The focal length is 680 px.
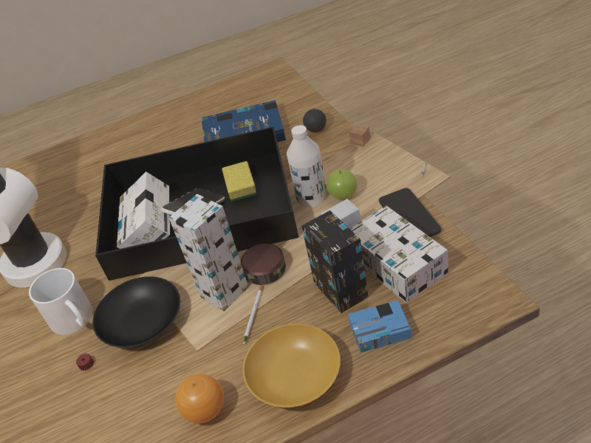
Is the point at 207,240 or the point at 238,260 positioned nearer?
the point at 207,240

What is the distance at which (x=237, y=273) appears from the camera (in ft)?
4.159

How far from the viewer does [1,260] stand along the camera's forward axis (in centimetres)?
144.0

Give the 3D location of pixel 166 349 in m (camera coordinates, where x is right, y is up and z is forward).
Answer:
(-0.236, -0.234, 1.238)

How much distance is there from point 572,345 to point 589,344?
1.94 inches

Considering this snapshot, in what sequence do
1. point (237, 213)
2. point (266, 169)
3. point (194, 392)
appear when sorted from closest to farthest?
point (194, 392)
point (237, 213)
point (266, 169)

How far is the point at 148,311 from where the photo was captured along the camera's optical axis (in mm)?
1304

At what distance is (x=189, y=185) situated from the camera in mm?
1568

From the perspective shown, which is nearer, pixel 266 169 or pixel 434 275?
pixel 434 275

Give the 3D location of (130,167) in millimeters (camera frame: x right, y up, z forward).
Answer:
(-382, 126, 1569)

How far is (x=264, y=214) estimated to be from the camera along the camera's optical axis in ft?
4.768

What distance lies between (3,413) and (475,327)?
83.9 cm

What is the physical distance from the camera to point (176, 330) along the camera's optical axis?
4.158 feet

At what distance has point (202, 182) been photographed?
1568 millimetres

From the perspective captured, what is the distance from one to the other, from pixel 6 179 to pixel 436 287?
0.853 metres

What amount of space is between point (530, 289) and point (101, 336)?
148.9 cm

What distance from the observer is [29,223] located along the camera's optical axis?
54.17 inches
